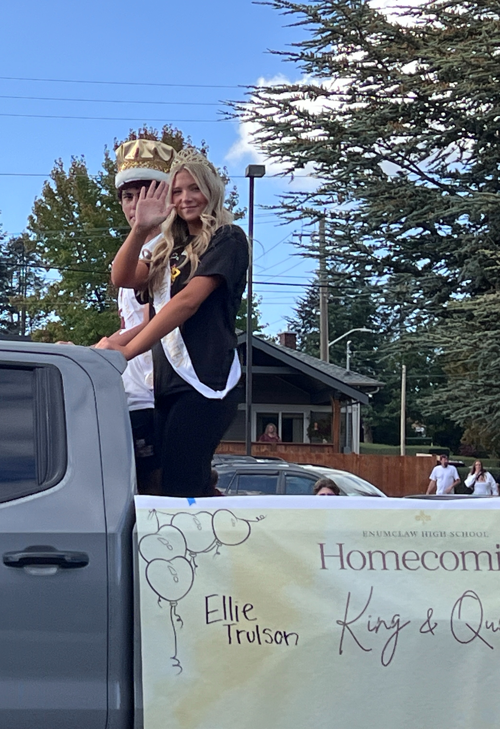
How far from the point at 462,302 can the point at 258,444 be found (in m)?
10.2

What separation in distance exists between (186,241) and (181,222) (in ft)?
0.23

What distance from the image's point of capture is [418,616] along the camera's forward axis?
224 cm

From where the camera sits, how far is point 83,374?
8.14ft

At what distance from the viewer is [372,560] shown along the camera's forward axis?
2281 mm

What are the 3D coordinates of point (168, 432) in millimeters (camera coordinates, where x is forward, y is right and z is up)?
(2844, -261, -217)

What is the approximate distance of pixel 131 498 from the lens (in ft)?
7.67

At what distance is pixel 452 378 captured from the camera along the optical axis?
19.4 metres

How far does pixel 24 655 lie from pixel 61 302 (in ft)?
86.3

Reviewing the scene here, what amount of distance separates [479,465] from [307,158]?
7228 mm

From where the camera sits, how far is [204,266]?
9.71 ft

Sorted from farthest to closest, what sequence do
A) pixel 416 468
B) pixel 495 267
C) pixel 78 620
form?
1. pixel 416 468
2. pixel 495 267
3. pixel 78 620

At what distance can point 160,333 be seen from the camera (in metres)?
2.88

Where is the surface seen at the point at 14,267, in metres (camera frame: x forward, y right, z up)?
(47.03, -12.53, 5.15)

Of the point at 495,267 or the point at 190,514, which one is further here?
the point at 495,267

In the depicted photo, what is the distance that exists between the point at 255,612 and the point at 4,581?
622mm

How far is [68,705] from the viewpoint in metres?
2.15

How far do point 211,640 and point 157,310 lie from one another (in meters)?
1.36

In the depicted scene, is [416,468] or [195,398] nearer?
[195,398]

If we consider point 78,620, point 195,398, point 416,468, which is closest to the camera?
point 78,620

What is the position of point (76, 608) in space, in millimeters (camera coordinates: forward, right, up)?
(2188, -430, -603)

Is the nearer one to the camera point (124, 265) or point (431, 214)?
point (124, 265)

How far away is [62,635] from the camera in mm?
2172
